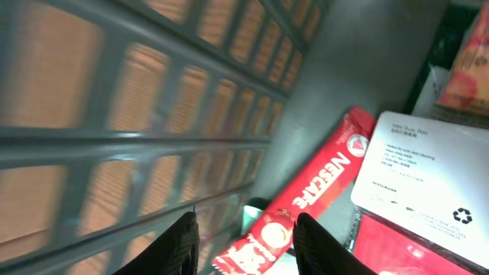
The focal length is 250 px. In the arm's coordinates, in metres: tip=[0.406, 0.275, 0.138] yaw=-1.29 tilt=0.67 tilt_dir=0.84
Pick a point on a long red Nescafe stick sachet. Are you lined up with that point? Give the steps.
Long red Nescafe stick sachet: at (309, 187)
Where the gripper would land if lowered vertically: (298, 192)
Error right in the image ≈ 0.008 m
Error up in the image ≈ 0.004 m
Image right, in the arm's axes = (cos(yaw), sin(yaw)) = (cos(-1.29), sin(-1.29)) = (0.277, -0.961)
Image up, in the arm's axes = (-sin(yaw), cos(yaw)) = (0.961, 0.277)
Move = error right × image right + error up × image up = 0.008 × (0.277, -0.961) + 0.004 × (0.961, 0.277) = (0.006, -0.007) m
New position = tip + move = (0.406, 0.275) + (0.006, -0.007) = (0.412, 0.268) m
Length of the move = √(0.006² + (-0.007)²) = 0.009 m
Lined up (within 0.02 m)? 0.009 < 0.02, so yes
